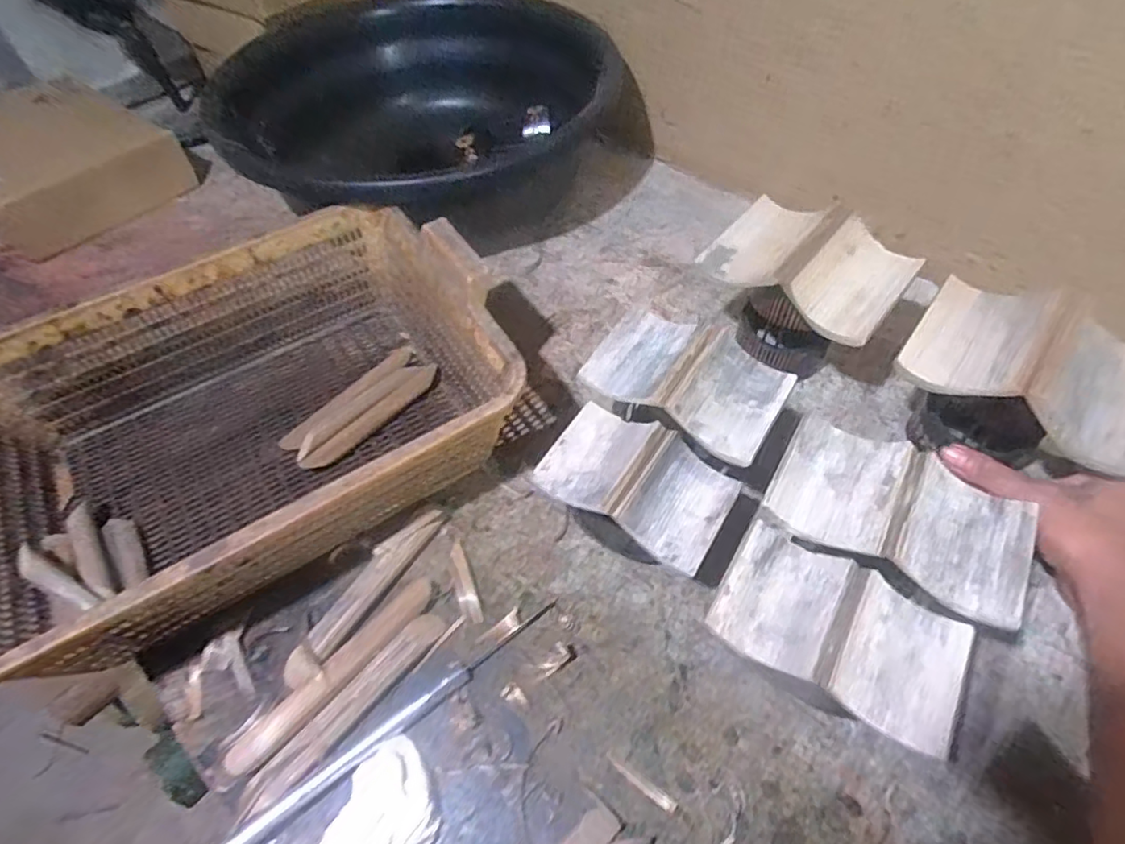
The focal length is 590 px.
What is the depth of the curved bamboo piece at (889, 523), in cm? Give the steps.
Edges: (784, 456), (1030, 576)
Actual span ≈ 15.9 cm
Apparent span = sqrt((1030 - 784)^2 + (576 - 456)^2) = 274 px
Depth = focal length * actual span / apparent span = 590 * 15.9 / 274 = 34.2 cm
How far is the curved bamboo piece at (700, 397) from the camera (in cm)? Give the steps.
Edges: (610, 331), (775, 420)
Actual span ≈ 12.9 cm
Apparent span = sqrt((775 - 610)^2 + (420 - 331)^2) = 187 px
Depth = focal length * actual span / apparent span = 590 * 12.9 / 187 = 40.7 cm
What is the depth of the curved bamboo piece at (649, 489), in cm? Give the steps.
Edges: (560, 434), (720, 532)
Actual span ≈ 13.2 cm
Apparent span = sqrt((720 - 560)^2 + (532 - 434)^2) = 188 px
Depth = focal length * actual span / apparent span = 590 * 13.2 / 188 = 41.4 cm
